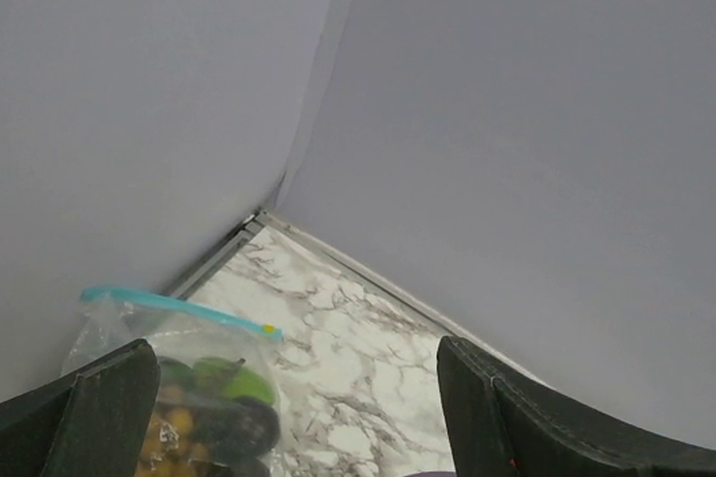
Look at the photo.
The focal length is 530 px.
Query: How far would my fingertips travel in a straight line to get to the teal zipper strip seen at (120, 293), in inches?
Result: Around 17 in to the teal zipper strip seen at (120, 293).
